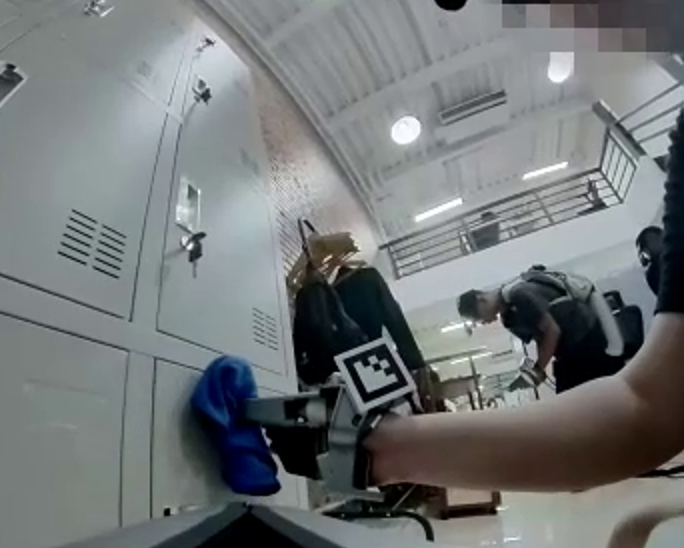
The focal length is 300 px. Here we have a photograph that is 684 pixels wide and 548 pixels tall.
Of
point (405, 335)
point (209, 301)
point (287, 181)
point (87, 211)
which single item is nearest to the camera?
point (87, 211)

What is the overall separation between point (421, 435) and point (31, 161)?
0.47m

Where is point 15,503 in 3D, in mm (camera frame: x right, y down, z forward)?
(-200, 134, 78)

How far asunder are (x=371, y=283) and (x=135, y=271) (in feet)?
4.67

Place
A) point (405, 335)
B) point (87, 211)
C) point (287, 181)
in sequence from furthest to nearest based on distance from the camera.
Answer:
1. point (287, 181)
2. point (405, 335)
3. point (87, 211)

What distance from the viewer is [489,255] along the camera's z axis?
4747 millimetres

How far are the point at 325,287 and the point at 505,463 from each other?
3.525ft

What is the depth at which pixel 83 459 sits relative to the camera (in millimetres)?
138

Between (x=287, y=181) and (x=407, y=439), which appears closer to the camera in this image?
(x=407, y=439)

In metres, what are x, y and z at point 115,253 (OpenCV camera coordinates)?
(-0.225, -0.035, 0.258)

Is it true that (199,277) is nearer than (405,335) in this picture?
Yes

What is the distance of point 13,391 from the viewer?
11.5cm

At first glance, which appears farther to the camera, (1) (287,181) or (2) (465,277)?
(2) (465,277)

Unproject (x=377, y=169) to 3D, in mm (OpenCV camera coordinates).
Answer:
(574, -1637, 4998)

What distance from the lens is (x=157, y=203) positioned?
0.35 metres

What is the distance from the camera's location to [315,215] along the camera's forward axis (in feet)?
9.81

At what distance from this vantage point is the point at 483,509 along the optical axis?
1317mm

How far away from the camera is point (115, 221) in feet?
0.91

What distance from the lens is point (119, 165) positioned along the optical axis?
1.042 feet

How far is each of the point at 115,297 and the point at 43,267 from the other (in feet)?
0.24

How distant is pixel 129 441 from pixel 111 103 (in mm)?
460

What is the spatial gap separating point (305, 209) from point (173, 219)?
2.48 metres

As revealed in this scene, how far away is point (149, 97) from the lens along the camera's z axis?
0.45 m
